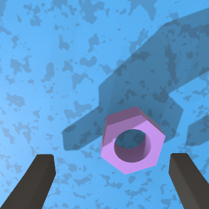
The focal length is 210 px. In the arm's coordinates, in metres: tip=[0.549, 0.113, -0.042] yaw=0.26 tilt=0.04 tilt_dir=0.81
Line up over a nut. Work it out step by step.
Nut: at (135, 154)
Spot straight below the gripper: (111, 150)
Offset right in the picture ~ 0.014 m
Offset up in the picture ~ 0.001 m
Picture right, in the arm's axes = (cos(yaw), sin(yaw)) = (cos(0.26), sin(0.26)) = (0.966, 0.257)
Picture up, in the arm's axes = (-sin(yaw), cos(yaw)) = (-0.257, 0.966)
Move = offset right * picture right + offset up * picture up = 0.014 * (0.966, 0.257) + 0.001 * (-0.257, 0.966) = (0.013, 0.005) m
Target = tip + move = (0.549, 0.113) + (0.013, 0.005) = (0.562, 0.118) m
Distance to move = sqrt(0.013**2 + 0.005**2) = 0.014 m
Lined up to begin with (within 0.02 m)? 0.014 < 0.02, so yes
